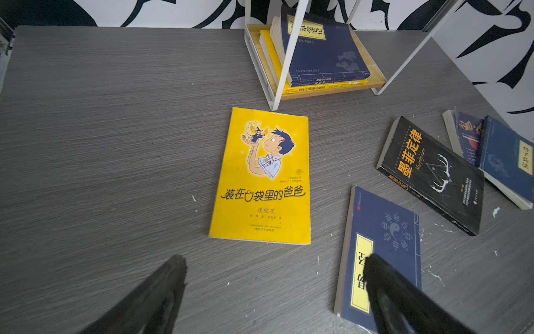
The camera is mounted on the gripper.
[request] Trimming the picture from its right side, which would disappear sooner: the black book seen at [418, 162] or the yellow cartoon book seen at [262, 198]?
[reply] The black book
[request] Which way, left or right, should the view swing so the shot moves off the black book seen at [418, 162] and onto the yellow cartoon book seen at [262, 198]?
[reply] Left
